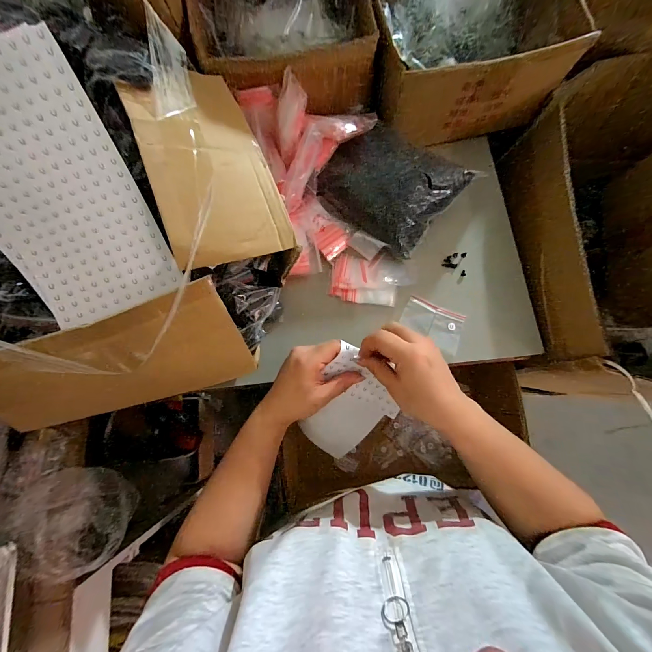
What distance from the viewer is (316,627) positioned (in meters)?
0.21

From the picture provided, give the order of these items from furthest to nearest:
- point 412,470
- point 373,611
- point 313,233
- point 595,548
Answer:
point 412,470
point 313,233
point 595,548
point 373,611

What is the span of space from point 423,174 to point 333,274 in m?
0.17

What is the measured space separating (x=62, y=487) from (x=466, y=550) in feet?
1.72

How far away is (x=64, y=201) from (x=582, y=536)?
0.58m

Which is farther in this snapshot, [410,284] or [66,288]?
[410,284]

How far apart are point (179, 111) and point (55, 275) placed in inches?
7.95

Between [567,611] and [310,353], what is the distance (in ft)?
0.91

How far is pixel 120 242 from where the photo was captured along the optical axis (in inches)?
11.66

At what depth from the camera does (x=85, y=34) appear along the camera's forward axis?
0.873 feet

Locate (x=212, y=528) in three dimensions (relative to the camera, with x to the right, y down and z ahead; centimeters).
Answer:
(-12.4, 22.0, 32.3)

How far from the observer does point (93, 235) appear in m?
0.29

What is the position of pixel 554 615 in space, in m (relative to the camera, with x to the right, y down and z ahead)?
(0.162, 0.206, 0.211)

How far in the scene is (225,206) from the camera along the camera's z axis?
29.6cm

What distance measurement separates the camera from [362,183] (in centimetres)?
39.6

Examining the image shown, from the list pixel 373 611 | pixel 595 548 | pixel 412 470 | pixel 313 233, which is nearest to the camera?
pixel 373 611

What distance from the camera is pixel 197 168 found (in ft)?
0.94

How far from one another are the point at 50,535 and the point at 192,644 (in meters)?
0.34

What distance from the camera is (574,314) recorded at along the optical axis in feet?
1.22

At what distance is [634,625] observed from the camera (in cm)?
19.2

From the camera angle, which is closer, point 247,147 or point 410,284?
point 247,147

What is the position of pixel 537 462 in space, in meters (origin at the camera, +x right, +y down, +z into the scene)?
(0.226, 0.146, 0.316)

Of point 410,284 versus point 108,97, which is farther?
point 410,284
